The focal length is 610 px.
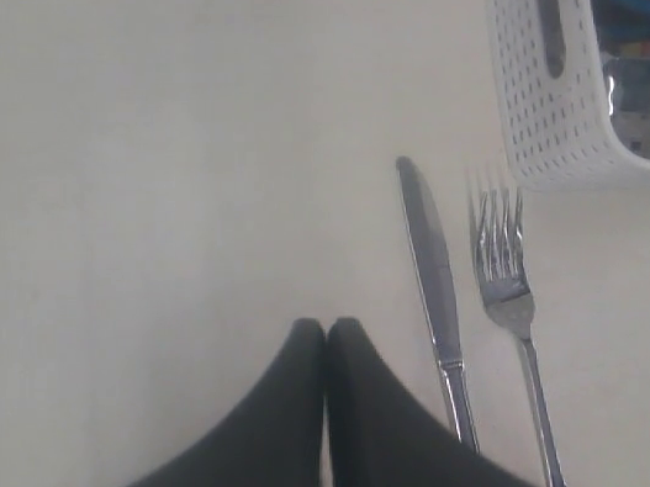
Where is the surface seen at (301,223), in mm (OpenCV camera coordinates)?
(-11, -9, 280)

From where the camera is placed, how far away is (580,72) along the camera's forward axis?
0.746ft

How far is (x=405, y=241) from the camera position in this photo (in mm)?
288

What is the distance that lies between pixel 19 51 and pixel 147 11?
0.058 m

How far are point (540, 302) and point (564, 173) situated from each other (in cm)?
6.7

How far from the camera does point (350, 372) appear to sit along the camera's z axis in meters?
0.092

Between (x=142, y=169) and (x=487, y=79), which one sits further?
(x=487, y=79)

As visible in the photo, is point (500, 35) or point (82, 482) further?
point (500, 35)

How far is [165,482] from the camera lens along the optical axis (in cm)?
6.3

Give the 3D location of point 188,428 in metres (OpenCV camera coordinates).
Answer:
(-0.058, 0.078, 0.262)

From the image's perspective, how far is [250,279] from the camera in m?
0.274

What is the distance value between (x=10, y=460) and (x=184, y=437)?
0.067 metres

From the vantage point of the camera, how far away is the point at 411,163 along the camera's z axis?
0.960 feet

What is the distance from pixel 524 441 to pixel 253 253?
0.498 feet

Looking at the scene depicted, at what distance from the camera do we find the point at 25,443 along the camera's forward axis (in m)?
0.251

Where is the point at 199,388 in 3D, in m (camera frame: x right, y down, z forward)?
(-0.054, 0.062, 0.265)

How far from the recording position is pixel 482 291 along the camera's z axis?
0.291 meters

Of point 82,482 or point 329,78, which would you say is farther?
point 329,78

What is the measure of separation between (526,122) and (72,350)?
221 millimetres

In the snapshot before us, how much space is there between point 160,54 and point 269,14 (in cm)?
5.6

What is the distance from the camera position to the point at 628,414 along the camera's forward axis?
0.968 ft
